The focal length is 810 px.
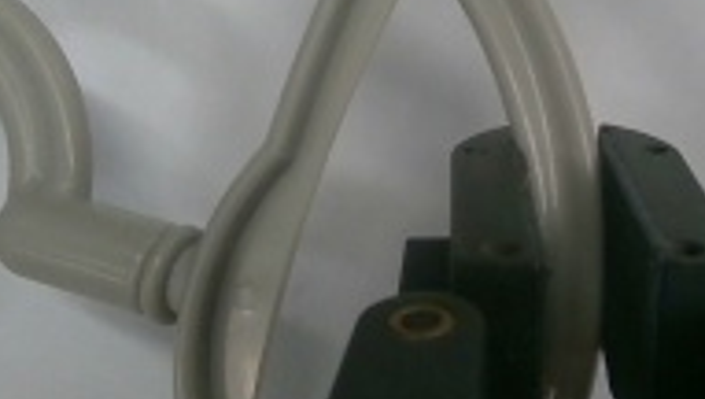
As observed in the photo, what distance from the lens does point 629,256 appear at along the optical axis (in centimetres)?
8.0

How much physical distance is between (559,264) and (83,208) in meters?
0.056

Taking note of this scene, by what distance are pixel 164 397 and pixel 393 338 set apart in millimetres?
80

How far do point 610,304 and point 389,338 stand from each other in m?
0.031

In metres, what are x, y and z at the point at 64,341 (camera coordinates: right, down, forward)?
(-0.046, 0.023, 0.143)

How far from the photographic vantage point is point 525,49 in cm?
9.0

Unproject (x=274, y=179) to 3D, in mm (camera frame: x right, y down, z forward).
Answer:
(-9, -2, 96)

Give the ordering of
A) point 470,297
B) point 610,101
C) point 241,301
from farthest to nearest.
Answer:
point 610,101
point 241,301
point 470,297

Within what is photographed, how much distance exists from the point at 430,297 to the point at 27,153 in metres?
0.056

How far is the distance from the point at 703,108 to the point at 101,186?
10.3 centimetres

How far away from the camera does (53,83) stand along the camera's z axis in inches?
4.11

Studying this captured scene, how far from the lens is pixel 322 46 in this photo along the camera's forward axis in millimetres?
95

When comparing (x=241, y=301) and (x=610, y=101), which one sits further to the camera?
(x=610, y=101)

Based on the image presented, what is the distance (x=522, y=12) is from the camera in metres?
0.090

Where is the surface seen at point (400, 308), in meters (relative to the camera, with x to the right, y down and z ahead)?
(0.005, 0.010, 0.073)

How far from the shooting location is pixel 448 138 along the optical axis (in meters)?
0.135

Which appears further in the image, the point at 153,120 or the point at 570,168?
the point at 153,120

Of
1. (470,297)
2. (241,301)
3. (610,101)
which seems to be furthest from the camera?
(610,101)

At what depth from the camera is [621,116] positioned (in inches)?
5.13

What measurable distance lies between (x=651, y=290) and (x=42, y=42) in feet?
0.257

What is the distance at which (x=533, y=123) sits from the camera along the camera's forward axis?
3.58 inches

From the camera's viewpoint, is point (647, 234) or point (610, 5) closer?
point (647, 234)

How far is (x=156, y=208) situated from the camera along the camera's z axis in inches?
5.59
